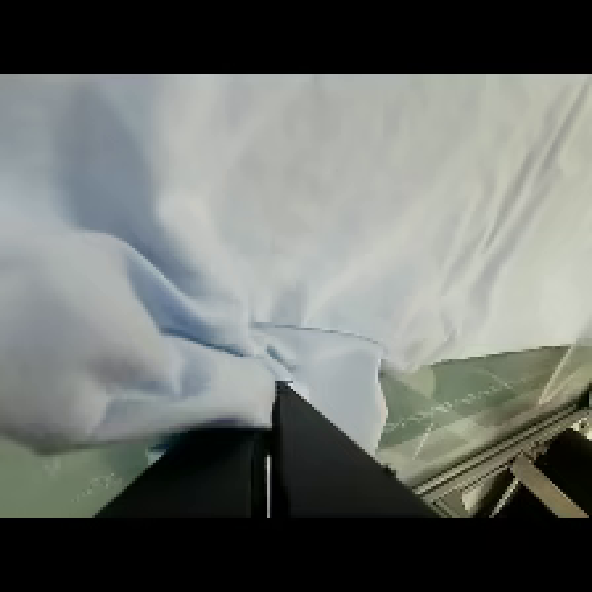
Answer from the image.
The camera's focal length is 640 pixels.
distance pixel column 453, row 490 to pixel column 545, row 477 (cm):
14.4
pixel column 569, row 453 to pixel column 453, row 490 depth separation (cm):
13.5
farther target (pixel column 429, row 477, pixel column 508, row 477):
pixel column 508, row 477
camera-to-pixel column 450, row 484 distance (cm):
48.7
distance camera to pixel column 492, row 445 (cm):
53.4
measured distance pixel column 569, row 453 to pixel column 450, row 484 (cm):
20.4
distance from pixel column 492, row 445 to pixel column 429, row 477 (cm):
10.6
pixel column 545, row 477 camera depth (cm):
57.8
